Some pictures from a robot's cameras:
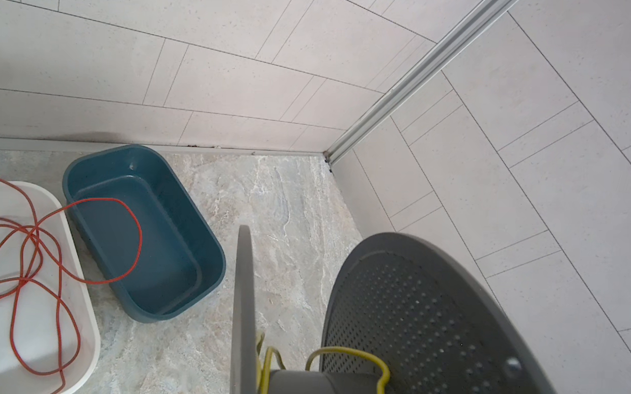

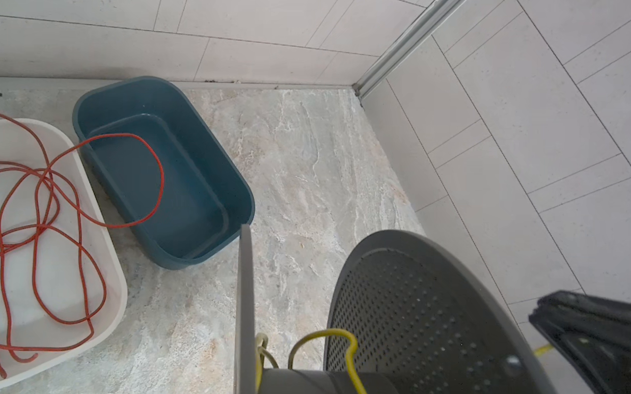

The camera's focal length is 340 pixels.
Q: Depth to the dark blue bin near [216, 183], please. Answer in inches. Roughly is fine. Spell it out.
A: nineteen inches
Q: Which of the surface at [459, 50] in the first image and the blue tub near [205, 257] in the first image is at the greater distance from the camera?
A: the surface at [459, 50] in the first image
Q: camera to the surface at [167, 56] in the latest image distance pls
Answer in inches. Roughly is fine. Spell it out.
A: twenty-one inches
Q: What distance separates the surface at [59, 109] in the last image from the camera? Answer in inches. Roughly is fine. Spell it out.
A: sixteen inches
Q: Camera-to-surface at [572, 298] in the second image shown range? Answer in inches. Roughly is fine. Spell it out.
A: eight inches
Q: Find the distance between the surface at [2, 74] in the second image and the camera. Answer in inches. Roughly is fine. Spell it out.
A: sixteen inches
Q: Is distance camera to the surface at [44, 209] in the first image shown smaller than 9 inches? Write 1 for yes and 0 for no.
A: 0
